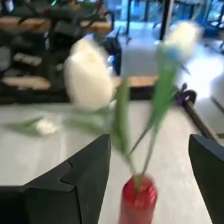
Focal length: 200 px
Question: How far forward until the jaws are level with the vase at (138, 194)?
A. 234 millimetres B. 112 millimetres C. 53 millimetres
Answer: B

